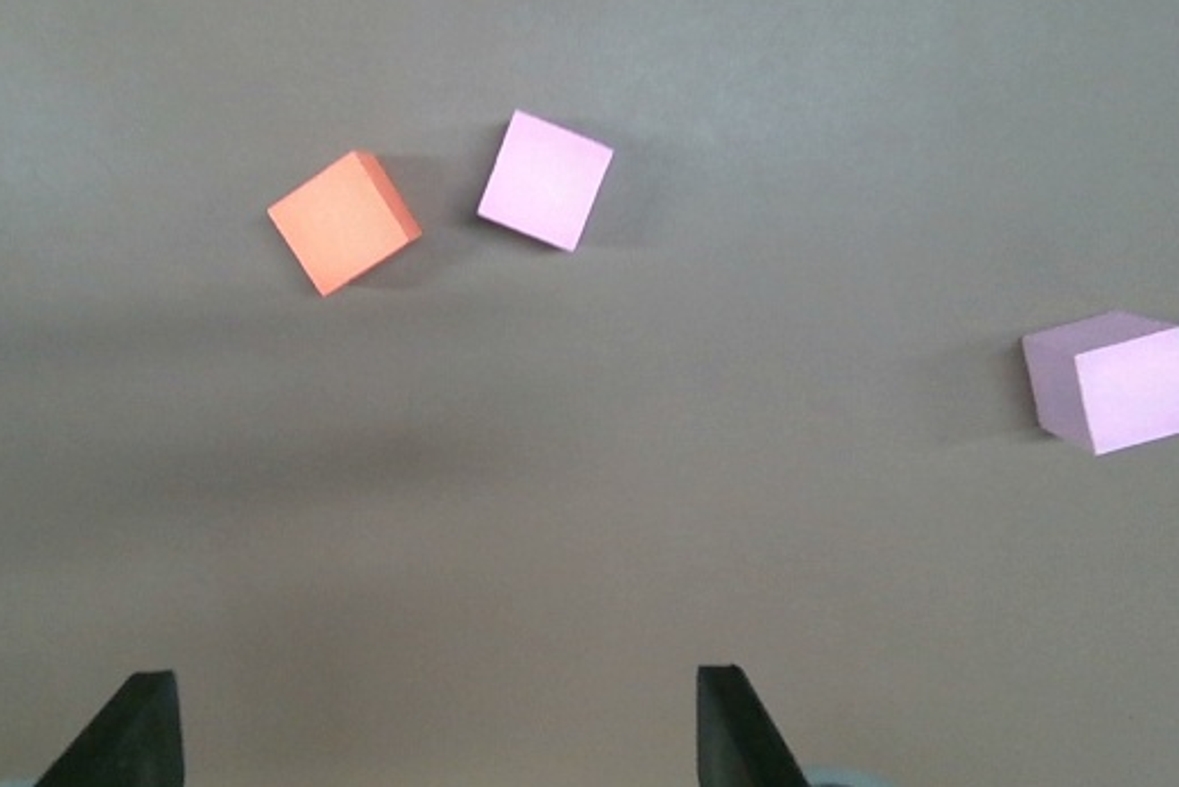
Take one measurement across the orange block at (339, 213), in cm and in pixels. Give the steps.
True size: about 6.0 cm
Edge pixels: (315, 175), (373, 265)
Size in the image = sqrt((373 - 315)^2 + (265 - 175)^2) = 107 px
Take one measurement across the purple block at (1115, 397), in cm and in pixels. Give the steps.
True size: about 8.2 cm
Edge pixels: (1098, 315), (1126, 446)
Size in the image = sqrt((1126 - 1098)^2 + (446 - 315)^2) = 134 px
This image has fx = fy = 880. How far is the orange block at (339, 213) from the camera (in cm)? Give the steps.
Distance from the camera = focal length * true size / size in the image = 880 * 6.0 / 107 = 49.3 cm
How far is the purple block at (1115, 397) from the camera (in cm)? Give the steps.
Distance from the camera = focal length * true size / size in the image = 880 * 8.2 / 134 = 53.9 cm
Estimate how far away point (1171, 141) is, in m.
0.522
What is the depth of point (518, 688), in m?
0.616
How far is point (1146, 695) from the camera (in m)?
0.591
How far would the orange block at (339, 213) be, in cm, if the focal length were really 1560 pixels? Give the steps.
Distance from the camera = focal length * true size / size in the image = 1560 * 6.0 / 107 = 87.5 cm
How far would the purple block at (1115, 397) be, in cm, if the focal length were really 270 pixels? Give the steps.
Distance from the camera = focal length * true size / size in the image = 270 * 8.2 / 134 = 16.5 cm
